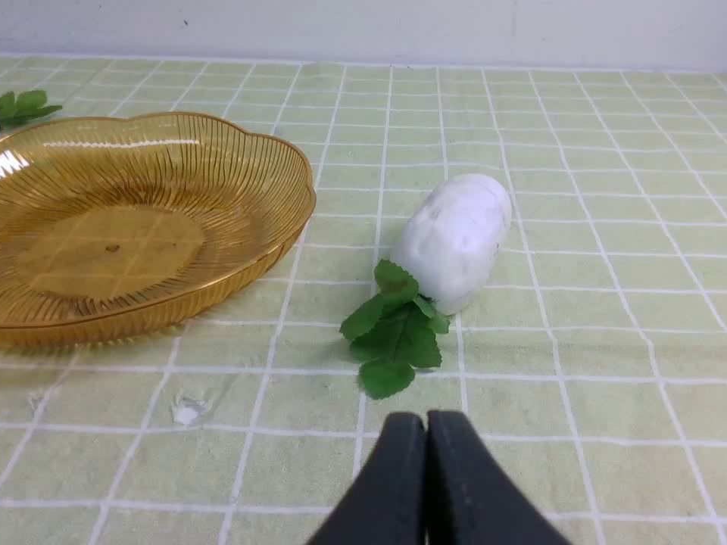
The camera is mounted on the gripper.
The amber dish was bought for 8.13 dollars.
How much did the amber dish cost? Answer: The amber dish cost 8.13 dollars.
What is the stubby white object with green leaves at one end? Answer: It looks like a toy white radish.
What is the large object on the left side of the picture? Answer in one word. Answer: Basket
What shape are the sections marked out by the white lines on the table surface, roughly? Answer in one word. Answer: Square
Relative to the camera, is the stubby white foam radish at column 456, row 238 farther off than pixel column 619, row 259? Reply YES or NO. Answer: NO
